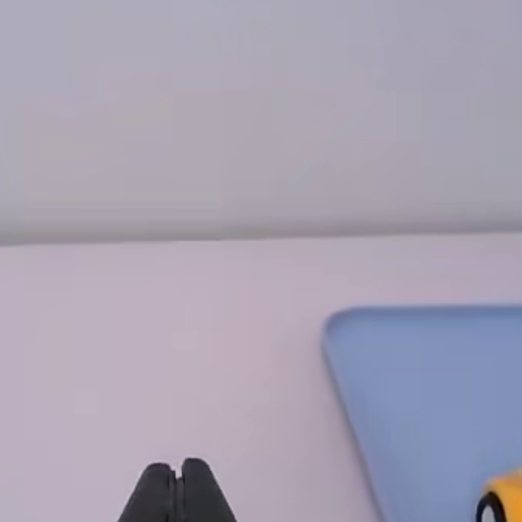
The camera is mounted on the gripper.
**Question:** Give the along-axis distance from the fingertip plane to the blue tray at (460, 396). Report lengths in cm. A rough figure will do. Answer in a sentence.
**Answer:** In the gripper's forward direction, the gap from the tips to the blue tray at (460, 396) measures 25 centimeters.

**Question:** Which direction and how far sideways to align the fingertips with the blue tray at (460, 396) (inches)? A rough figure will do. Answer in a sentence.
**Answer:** The lateral move that lines the hand up with the blue tray at (460, 396) is 7 inches right.

